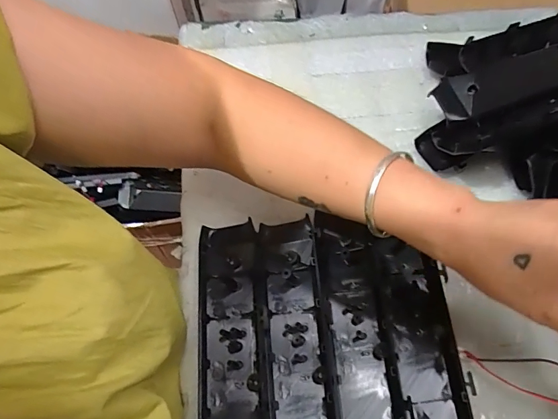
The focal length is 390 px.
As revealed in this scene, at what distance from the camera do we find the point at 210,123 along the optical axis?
0.939ft

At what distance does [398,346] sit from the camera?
31.1 cm

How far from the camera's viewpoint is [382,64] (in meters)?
0.476

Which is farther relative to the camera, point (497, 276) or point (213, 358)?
point (213, 358)

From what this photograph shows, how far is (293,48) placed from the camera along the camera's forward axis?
49.7cm

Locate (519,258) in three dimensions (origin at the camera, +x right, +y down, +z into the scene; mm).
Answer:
(125, 25, 189)

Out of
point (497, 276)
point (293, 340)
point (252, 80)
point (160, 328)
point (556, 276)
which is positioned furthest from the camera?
point (293, 340)

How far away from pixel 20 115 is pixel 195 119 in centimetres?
10.0

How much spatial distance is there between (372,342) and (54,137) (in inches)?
10.29

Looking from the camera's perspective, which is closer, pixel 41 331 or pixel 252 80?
pixel 41 331

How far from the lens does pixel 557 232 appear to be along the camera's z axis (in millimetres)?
176

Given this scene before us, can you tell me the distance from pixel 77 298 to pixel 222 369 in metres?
0.157

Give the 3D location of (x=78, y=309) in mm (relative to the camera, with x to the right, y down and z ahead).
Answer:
(-93, 48, 195)

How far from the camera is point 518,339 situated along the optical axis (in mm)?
306

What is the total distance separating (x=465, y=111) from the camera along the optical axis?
0.368 metres

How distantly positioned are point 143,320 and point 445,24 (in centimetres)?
48.4

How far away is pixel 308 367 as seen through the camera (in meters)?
0.312

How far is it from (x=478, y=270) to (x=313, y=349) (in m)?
0.161

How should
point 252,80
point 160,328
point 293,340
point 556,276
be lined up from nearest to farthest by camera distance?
point 556,276 < point 160,328 < point 252,80 < point 293,340

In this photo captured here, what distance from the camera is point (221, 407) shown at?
301mm

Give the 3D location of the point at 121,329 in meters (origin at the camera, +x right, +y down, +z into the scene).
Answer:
(-0.083, 0.065, 0.217)

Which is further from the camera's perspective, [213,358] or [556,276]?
[213,358]

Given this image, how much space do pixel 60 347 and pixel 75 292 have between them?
27 mm
